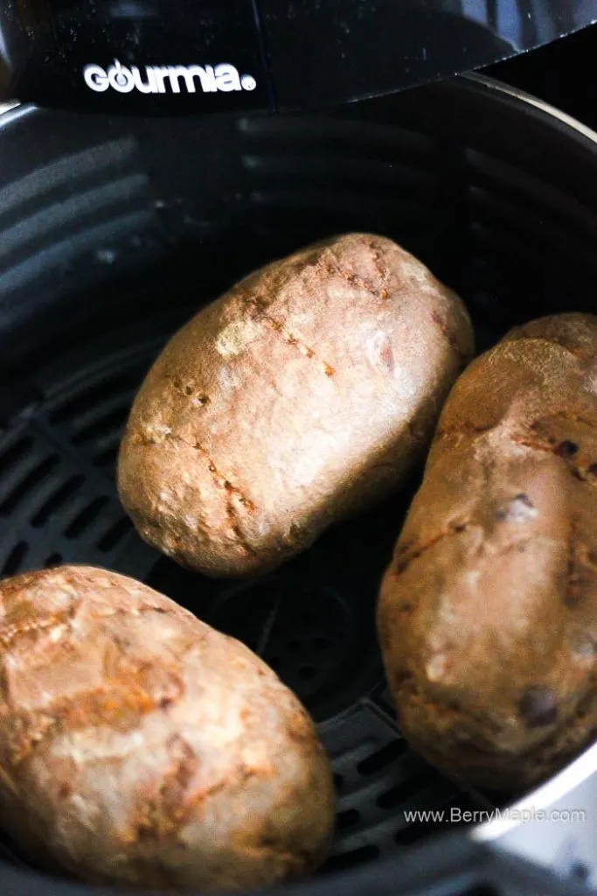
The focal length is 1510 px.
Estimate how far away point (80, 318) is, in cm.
53.2
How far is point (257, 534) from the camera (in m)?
0.441
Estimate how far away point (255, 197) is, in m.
0.520
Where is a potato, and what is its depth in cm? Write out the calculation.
Location: (290, 406)
Opposite edges: (145, 537), (433, 276)
Size in the image = √((433 − 145)² + (537 − 276)²) = 389 px
Actual size ≈ 11.5 cm
Depth = focal length × actual size ÷ size in the image = 1510 × 11.5 ÷ 389 = 44.6 cm
